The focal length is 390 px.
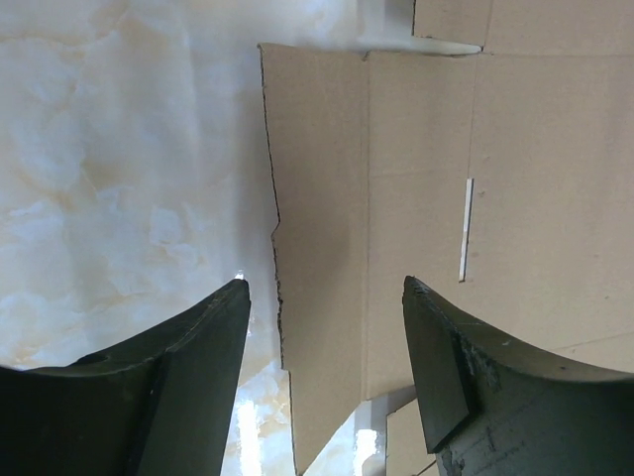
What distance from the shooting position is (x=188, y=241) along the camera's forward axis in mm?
176

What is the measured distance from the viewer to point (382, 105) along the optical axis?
18.0 centimetres

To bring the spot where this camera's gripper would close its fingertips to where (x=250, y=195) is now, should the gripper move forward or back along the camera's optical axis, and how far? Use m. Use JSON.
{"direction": "forward", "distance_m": 0.027}

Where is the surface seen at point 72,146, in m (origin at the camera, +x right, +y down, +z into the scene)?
(-0.099, -0.037, 0.153)

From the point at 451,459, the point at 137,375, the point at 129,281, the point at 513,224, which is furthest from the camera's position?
the point at 513,224

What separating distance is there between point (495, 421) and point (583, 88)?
0.208m

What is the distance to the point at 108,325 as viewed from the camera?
0.583ft

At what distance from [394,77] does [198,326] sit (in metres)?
0.141

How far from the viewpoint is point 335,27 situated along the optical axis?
164mm

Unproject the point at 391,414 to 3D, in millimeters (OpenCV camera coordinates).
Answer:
(42, 105, 230)

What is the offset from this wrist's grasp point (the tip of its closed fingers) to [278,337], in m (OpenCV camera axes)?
(-0.024, 0.033, 0.053)

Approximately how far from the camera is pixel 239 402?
208 mm

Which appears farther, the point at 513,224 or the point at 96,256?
the point at 513,224

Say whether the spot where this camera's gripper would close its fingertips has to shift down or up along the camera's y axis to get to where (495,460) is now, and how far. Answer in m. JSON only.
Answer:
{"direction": "down", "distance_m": 0.022}

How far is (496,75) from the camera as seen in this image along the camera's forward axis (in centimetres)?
18.9

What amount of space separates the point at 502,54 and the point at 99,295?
0.725 ft

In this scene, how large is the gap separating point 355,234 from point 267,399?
10.3 cm

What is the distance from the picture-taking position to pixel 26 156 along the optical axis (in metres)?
0.150

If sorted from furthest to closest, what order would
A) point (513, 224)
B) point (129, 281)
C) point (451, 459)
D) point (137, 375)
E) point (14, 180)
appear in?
point (513, 224) > point (129, 281) > point (14, 180) > point (451, 459) > point (137, 375)

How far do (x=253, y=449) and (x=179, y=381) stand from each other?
166mm

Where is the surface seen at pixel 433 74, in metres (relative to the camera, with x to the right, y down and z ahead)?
(0.052, -0.077, 0.181)

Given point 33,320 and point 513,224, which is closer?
point 33,320

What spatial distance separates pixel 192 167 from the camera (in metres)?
0.167

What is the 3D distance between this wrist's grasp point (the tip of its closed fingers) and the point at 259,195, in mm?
56

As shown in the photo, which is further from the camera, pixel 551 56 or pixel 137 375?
pixel 551 56

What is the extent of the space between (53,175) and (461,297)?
0.690ft

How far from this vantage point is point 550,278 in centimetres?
23.8
